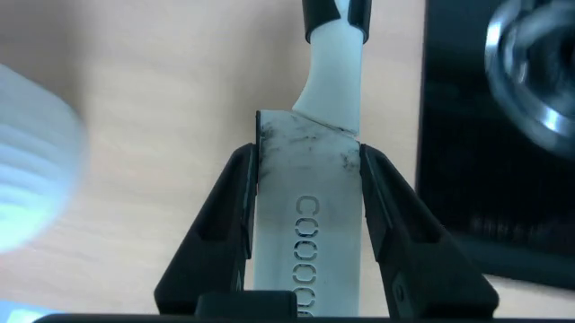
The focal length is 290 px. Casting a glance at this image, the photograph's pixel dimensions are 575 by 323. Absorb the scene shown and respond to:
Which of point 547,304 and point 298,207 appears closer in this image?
point 298,207

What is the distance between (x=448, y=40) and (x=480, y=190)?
0.597 ft

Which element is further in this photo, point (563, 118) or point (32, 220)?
point (563, 118)

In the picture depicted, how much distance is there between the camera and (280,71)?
0.335 m

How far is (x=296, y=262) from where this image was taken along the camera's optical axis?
0.376 ft

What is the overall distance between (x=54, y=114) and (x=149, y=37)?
138 millimetres

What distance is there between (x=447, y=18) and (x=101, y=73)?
0.415 metres

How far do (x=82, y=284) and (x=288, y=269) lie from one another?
244mm

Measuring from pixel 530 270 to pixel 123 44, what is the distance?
0.494 metres

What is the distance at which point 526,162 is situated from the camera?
31.1 cm

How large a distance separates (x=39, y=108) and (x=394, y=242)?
0.987 ft

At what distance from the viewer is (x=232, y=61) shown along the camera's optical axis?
337mm

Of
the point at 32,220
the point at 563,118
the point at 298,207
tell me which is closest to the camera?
the point at 298,207

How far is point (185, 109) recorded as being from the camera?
1.039 feet

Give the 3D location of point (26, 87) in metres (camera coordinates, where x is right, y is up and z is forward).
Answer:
(-0.220, 0.062, 0.246)

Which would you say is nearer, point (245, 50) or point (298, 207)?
point (298, 207)

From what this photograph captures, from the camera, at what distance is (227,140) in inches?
12.08

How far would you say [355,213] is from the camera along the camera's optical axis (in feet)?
0.384

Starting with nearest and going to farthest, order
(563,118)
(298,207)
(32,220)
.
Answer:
(298,207) < (32,220) < (563,118)

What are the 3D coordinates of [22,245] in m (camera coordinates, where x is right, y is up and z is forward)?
(-0.242, -0.078, 0.267)

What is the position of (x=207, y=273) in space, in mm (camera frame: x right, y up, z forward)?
(-19, -27, 71)

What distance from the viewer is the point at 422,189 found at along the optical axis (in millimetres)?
297

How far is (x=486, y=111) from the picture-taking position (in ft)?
1.067
